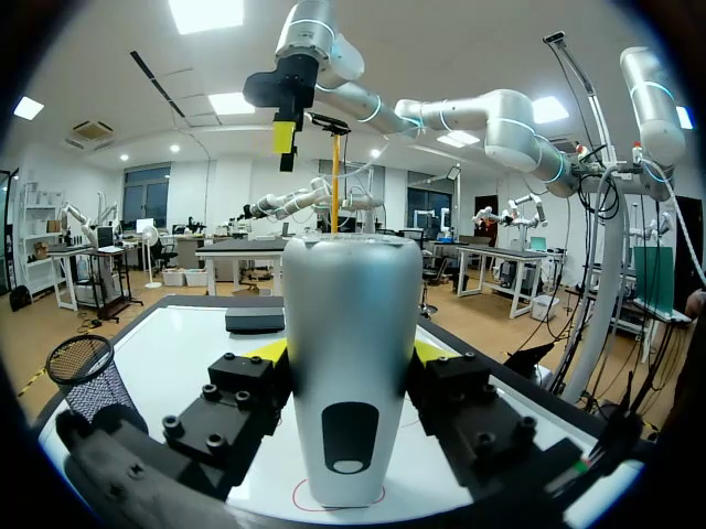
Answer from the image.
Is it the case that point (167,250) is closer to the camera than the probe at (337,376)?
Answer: no
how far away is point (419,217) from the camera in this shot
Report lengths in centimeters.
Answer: 554.5cm or so.
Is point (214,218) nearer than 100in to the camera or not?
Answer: no
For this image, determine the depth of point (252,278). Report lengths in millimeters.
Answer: It's roughly 3819mm from the lens.
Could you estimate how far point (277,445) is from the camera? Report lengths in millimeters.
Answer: I'd say 151mm.
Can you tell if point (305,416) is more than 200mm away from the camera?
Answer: no
